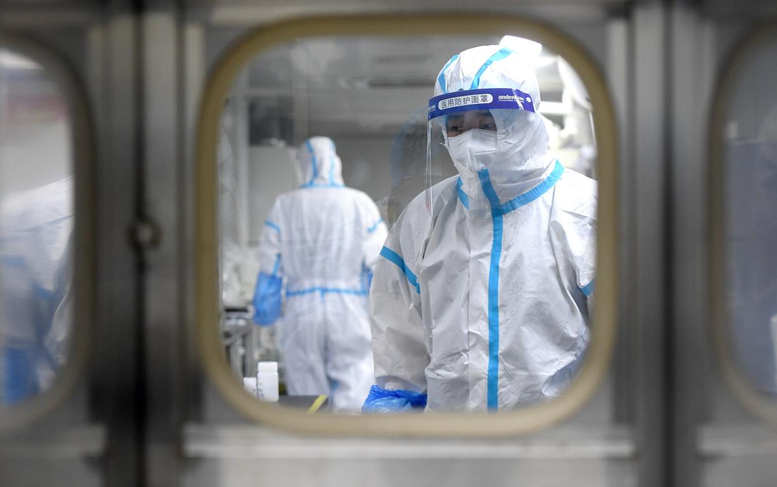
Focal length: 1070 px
The z-distance from the camera to the suit sleeve near (398, 321) is 2.42m.
The white n95 mask near (472, 151) lies at a distance from the clear face shield near (475, 141) of about 0.02m.
The surface at (436, 113) lies at roughly 2.38m from the camera.
The clear face shield near (475, 141) lies at roughly 2.34m from the camera.
From the viewpoint of this photo, the white n95 mask near (472, 151) is 2.35m away.
From where the picture was taken, the surface at (126, 203) is about 1.80m away.
Looking at the surface at (342, 3) and the blue headband of face shield near (479, 101), the one further back is the blue headband of face shield near (479, 101).
distance from the blue headband of face shield near (479, 101) to the suit sleeve near (398, 321) is roughly 0.52m
